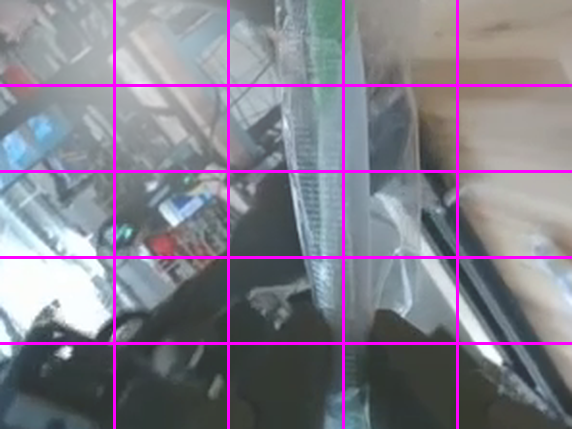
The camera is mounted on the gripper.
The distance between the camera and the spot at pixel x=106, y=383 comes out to 20.2 centimeters.
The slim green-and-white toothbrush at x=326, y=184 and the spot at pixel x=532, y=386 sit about 68.8 centimeters from each other.
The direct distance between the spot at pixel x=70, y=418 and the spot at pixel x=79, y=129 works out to 294.3 centimeters.
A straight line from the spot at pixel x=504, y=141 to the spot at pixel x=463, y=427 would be 38.6 centimeters long.
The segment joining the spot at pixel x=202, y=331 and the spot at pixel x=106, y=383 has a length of 11.9 centimeters.
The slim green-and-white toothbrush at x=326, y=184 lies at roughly 8.8 centimeters from the camera.
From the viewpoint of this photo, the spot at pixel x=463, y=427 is 6.6 centimeters away.
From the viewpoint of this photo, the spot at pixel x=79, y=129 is 296.1 centimeters away.
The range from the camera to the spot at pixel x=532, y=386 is 68.9 centimeters.
